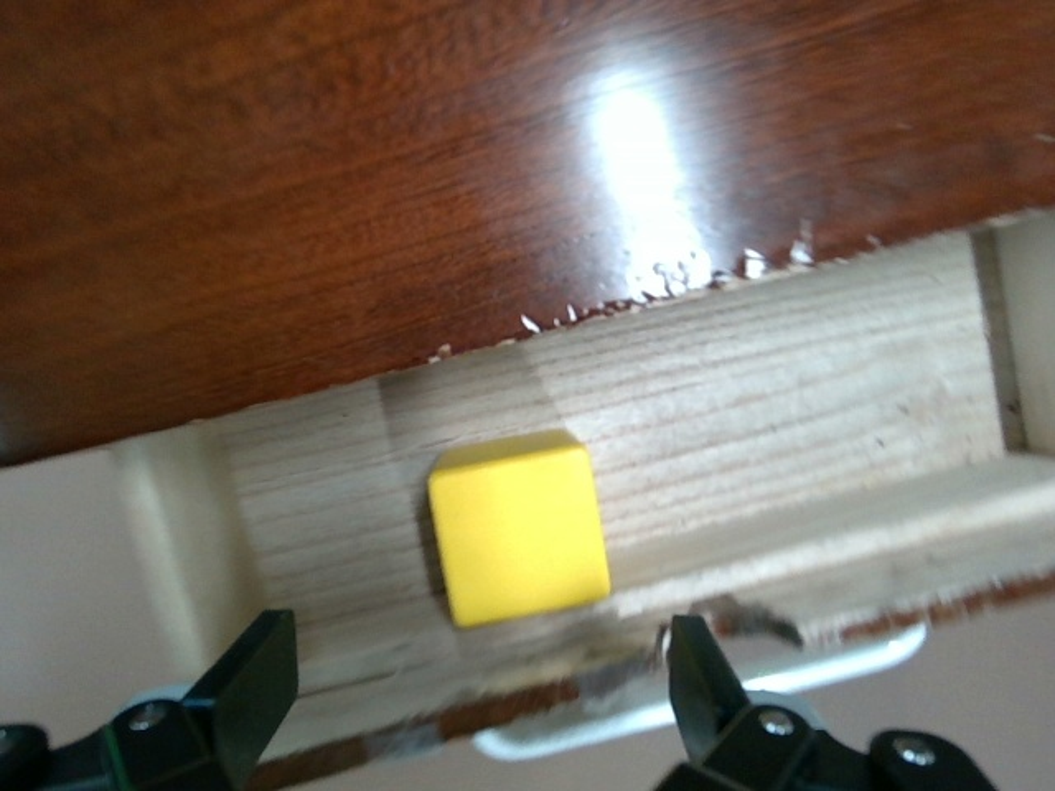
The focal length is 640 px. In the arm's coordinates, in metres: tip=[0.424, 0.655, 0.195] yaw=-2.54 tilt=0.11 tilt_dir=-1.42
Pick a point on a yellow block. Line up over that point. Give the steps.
Yellow block: pixel (515, 501)
Spot straight below the gripper: (490, 587)
Offset right in the picture ~ 0.009 m
Offset up in the picture ~ 0.027 m
Picture right, in the arm's axes = (cos(yaw), sin(yaw)) = (cos(-2.54), sin(-2.54)) = (-0.824, -0.566)
Picture up, in the arm's axes = (-sin(yaw), cos(yaw)) = (0.566, -0.824)
Move = offset right * picture right + offset up * picture up = 0.009 * (-0.824, -0.566) + 0.027 * (0.566, -0.824) = (0.008, -0.027) m
New position = tip + move = (0.424, 0.655) + (0.008, -0.027) = (0.432, 0.628) m
Length of the move = sqrt(0.008**2 + (-0.027)**2) = 0.028 m
Already lined up (within 0.02 m)? 0.028 >= 0.02, so no
